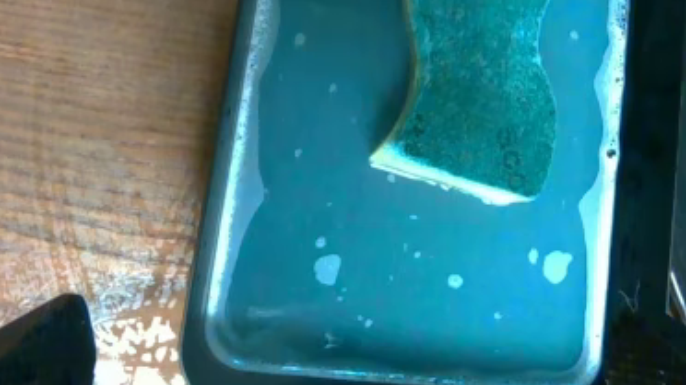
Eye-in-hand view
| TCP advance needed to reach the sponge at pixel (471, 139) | 14.2 cm |
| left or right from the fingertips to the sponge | right |
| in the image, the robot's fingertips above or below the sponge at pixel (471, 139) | below |
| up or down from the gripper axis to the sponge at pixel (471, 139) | down |
